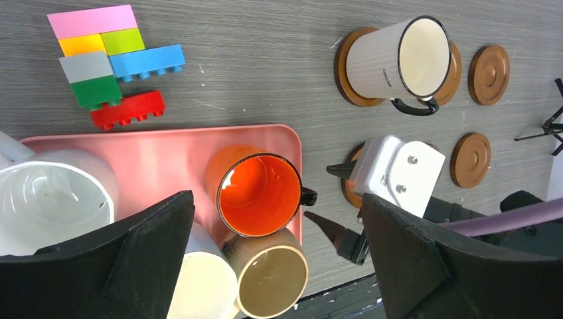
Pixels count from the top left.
[request] How much farther into the scene does point 166,227 lie than point 423,257 (centimeters)? Tell me briefly.
[reply] Close to 3 cm.
[request] Depth-wise, the coaster located at 342,74 or point 345,307: which comes first? Answer in a sentence.
[reply] The closer one is the coaster located at 342,74.
[request] Checking: how far is point 434,141 from my camera right now (centimeters)? Tell me briefly.
[reply] Depth: 51 cm.
